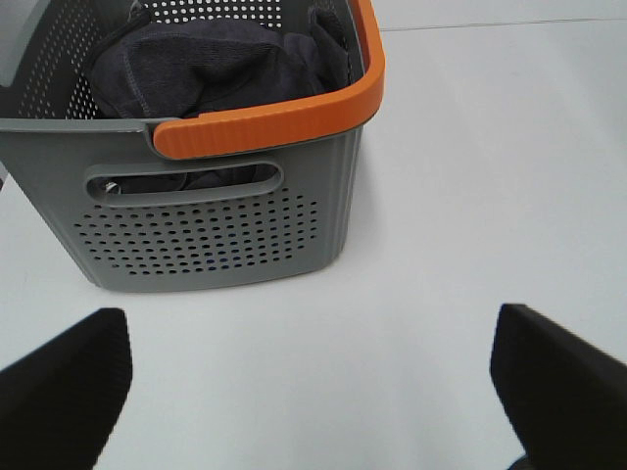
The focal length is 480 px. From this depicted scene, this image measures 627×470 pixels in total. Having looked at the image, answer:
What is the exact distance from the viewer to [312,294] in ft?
1.368

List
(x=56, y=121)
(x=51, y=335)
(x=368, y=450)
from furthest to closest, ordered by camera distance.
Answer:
(x=51, y=335), (x=368, y=450), (x=56, y=121)

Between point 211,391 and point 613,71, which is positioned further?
point 613,71

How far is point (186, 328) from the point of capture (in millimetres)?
397

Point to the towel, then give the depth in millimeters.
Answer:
(212, 64), 425 millimeters

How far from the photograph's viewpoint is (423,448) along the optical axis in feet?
1.101

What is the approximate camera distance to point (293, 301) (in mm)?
413

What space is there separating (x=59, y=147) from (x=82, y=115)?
0.780 feet

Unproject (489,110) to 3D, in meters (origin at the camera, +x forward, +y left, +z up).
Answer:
(0.587, -0.214, 0.125)

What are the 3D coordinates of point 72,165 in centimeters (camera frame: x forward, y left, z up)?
(28.8, 14.1, 2.8)

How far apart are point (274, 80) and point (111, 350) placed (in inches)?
14.63

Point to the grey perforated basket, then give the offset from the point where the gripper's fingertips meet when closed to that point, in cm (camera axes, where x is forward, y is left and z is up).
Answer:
(212, 226), offset (22.2, 7.0, 2.2)

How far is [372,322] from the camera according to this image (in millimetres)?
399

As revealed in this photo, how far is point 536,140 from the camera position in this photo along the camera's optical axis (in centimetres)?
54.9

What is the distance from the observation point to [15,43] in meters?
0.376

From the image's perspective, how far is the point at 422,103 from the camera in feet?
1.956

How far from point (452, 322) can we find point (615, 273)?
16.0 cm

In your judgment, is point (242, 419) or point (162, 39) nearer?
point (242, 419)

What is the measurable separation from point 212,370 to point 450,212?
26.6cm
